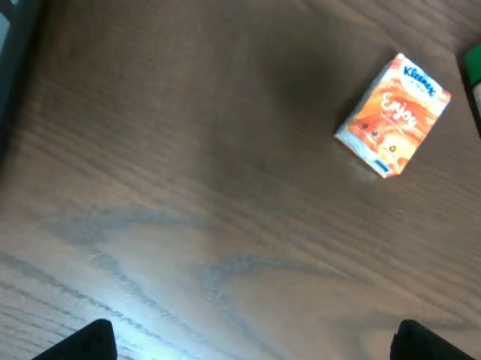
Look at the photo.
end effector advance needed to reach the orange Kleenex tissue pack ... 7.2 inches
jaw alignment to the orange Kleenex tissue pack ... right 3.6 inches; up 0.3 inches
